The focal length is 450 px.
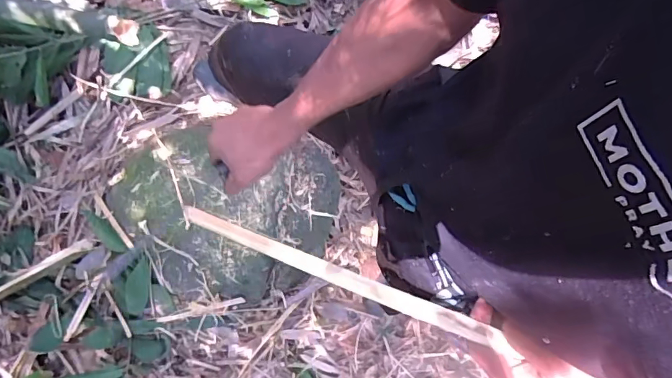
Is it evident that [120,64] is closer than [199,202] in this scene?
No

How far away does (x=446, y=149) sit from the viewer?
0.377 metres

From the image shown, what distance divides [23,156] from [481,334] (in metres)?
1.246

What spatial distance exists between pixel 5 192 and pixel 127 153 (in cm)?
33.4

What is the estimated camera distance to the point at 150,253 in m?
1.049

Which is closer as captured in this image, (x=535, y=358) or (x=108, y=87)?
(x=535, y=358)

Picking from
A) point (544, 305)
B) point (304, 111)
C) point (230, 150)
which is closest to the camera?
point (544, 305)

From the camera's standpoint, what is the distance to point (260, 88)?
0.725 metres

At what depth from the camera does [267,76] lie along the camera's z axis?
0.689 m

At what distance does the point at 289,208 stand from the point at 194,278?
27.3 cm

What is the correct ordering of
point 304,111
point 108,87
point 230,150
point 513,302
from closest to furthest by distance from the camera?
1. point 513,302
2. point 304,111
3. point 230,150
4. point 108,87

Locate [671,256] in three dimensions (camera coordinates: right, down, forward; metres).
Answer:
(0.137, 0.028, 0.185)

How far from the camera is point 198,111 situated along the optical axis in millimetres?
1217

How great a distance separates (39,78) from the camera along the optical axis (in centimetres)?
106.0

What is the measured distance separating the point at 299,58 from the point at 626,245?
0.520 m

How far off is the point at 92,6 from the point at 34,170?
1.472 ft

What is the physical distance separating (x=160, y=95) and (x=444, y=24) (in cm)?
99.9

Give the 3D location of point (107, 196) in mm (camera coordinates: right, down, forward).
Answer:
(-570, 18, 1125)

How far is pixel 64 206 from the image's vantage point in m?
1.153

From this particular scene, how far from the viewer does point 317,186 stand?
1.117 meters

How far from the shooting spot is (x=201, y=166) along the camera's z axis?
41.53 inches

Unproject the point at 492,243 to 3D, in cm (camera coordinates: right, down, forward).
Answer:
(11.0, 3.8, 31.6)

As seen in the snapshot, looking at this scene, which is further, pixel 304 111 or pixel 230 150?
pixel 230 150
